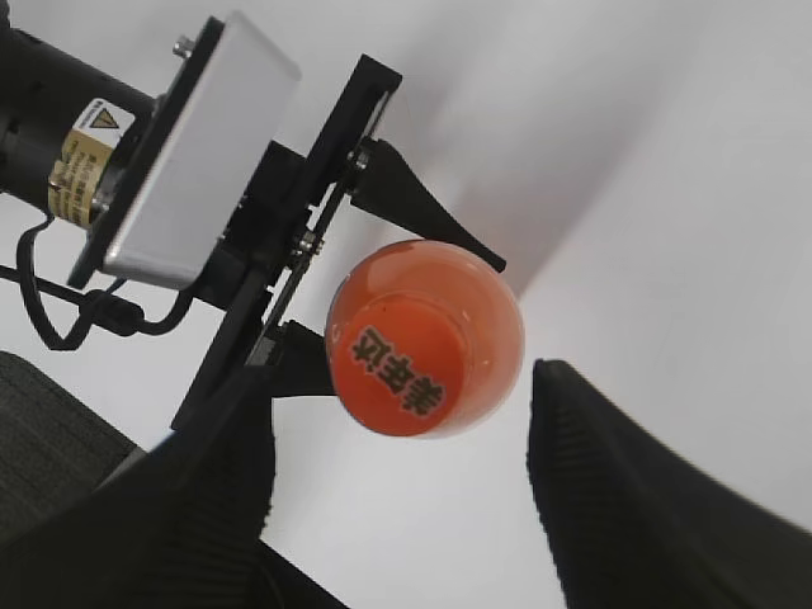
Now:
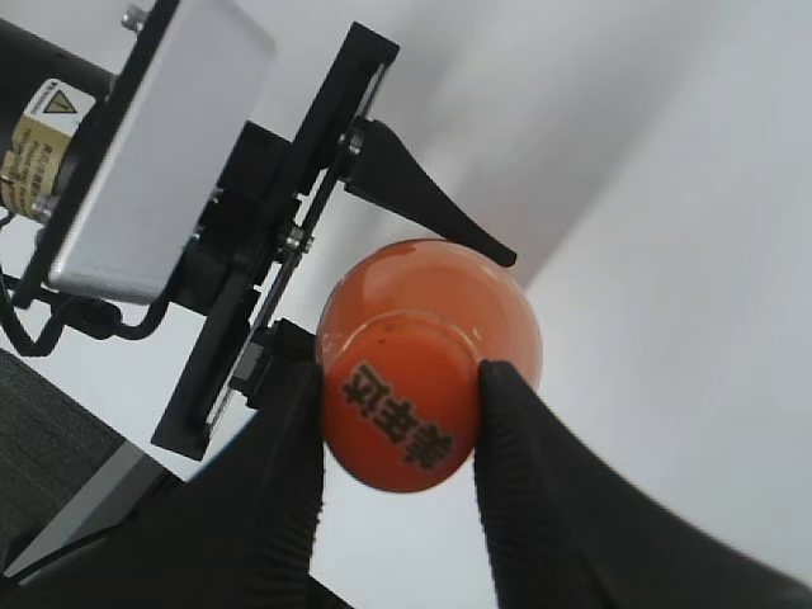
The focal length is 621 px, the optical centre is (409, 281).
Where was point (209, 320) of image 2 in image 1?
[230, 313]
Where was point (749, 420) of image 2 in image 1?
[725, 428]
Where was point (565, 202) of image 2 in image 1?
[552, 222]
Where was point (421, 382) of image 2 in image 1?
[420, 344]
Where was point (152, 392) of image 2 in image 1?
[162, 398]
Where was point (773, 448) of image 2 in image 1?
[748, 454]
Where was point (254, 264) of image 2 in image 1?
[270, 263]
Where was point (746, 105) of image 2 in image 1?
[718, 135]
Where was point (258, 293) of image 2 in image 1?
[271, 294]
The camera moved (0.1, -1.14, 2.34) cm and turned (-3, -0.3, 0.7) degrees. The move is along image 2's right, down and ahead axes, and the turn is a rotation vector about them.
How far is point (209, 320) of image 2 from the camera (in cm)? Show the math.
Match in image 1: (230, 313)
Lens distortion: small
With the camera's turn undone = (230, 313) rotated by (3, 0.3, -0.7) degrees = (234, 283)
Shift in y = 283 - 320 = -37 px
Pixels from centre = 283 - 281 = 2 px
Depth = (focal length * move down - pixels from centre * move ahead) / shift = (621 * (-1.14) - 2 * 2.34) / (-37) = (-707.94 - 4.68) / (-37) = -712.62 / (-37) = 19.3 cm
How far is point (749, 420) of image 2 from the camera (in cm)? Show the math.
Match in image 1: (725, 428)
Lens distortion: small
With the camera's turn undone = (725, 428) rotated by (3, 0.3, -0.7) degrees = (727, 391)
Shift in y = 391 - 420 = -29 px
Pixels from centre = 391 - 281 = 110 px
Depth = (focal length * move down - pixels from centre * move ahead) / shift = (621 * (-1.14) - 110 * 2.34) / (-29) = (-707.94 - 257.4) / (-29) = -965.34 / (-29) = 33.3 cm
